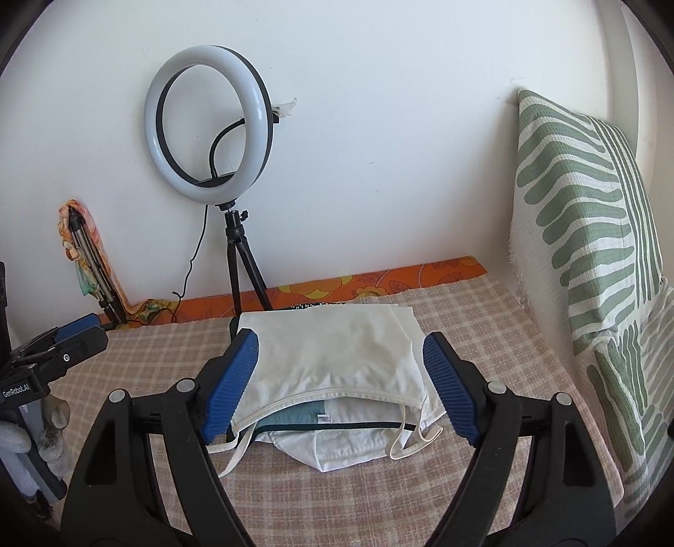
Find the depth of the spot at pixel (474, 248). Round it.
The depth is 56 centimetres.
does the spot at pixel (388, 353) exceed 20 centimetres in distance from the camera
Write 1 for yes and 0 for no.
1
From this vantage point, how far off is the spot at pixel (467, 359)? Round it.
Roughly 34 centimetres.
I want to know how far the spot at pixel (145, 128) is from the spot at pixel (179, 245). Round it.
Estimated: 25 centimetres.
